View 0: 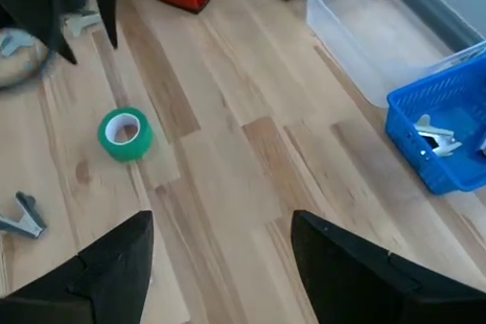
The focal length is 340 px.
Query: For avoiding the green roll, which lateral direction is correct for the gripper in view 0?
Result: Right.
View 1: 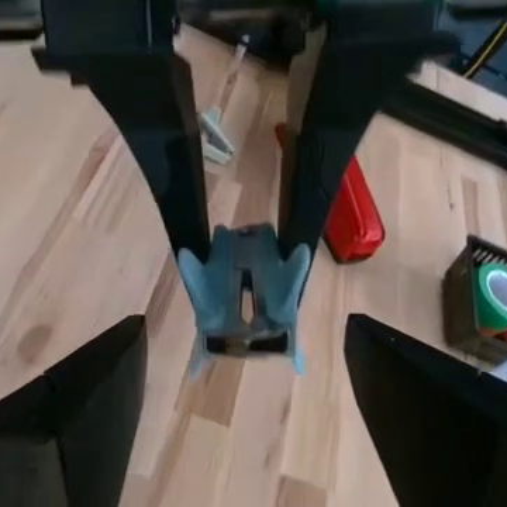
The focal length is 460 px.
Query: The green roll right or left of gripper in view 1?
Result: Right.
